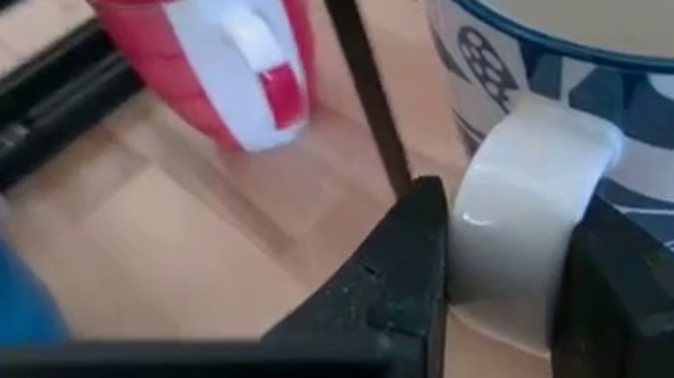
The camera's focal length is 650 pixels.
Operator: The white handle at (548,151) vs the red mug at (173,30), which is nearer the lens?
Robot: the white handle
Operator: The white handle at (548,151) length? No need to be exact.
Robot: about 4 centimeters
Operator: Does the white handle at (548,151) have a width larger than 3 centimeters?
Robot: no
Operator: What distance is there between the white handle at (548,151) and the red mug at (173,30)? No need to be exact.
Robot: about 20 centimeters
